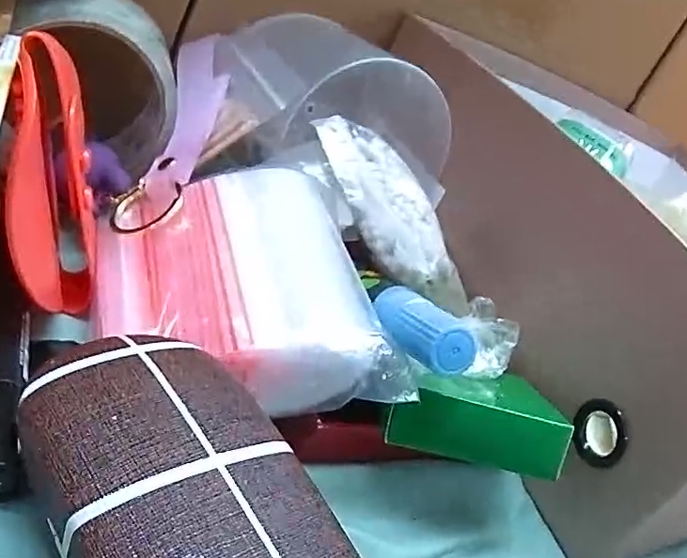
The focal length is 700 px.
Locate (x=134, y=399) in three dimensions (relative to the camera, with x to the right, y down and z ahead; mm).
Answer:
(-42, 24, 136)

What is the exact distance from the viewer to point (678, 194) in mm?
526

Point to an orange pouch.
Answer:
[47,171]

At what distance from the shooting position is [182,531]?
0.119 metres

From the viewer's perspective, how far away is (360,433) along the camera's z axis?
21.3 centimetres

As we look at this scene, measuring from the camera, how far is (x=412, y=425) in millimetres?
207

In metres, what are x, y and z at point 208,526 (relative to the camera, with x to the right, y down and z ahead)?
(-0.024, 0.045, 0.121)

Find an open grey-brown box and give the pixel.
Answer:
(634, 321)

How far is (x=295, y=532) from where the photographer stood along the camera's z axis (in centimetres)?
12.5

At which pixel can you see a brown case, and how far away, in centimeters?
[211, 547], 11.8 centimeters

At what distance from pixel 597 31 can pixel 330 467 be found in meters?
0.351

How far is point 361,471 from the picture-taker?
0.218 m

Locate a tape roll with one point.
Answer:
[108,49]

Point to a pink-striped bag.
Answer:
(249, 265)

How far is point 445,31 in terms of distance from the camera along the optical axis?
0.373m

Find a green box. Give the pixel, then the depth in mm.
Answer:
(479, 420), 208 mm

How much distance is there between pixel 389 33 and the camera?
0.366 metres

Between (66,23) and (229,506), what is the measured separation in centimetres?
20.2
